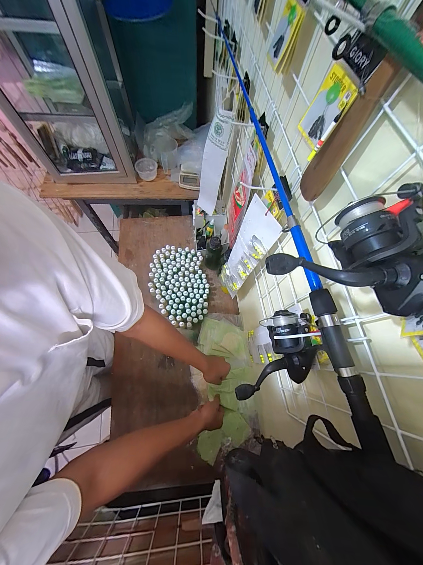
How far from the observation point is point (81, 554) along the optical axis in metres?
0.432

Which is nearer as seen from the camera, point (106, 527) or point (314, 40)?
point (314, 40)

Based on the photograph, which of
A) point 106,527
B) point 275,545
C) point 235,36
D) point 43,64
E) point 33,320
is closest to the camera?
point 275,545

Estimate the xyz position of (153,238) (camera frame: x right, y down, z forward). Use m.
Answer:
(-0.278, -0.212, 0.929)

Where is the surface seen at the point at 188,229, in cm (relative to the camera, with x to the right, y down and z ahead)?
(-11.2, -25.6, 93.4)

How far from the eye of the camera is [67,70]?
26.28 inches

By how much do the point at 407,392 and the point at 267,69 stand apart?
550mm

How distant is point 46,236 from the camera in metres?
0.220

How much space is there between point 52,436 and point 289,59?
682 mm

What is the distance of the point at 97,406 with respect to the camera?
2.054 ft

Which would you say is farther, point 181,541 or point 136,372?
point 136,372

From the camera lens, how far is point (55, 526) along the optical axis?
25.3cm

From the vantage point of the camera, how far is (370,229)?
0.162 meters

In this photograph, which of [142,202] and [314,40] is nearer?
[314,40]

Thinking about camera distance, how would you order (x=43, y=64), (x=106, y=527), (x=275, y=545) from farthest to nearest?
1. (x=43, y=64)
2. (x=106, y=527)
3. (x=275, y=545)

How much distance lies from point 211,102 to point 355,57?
74.1 centimetres

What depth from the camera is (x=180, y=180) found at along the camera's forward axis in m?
0.899

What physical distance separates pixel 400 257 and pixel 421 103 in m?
0.143

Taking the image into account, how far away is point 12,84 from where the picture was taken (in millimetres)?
1169

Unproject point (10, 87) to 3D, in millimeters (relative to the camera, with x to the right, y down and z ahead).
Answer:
(-1228, -1191, 1187)

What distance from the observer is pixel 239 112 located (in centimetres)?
49.6

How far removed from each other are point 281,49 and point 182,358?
606 millimetres

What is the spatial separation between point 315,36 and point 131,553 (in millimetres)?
987
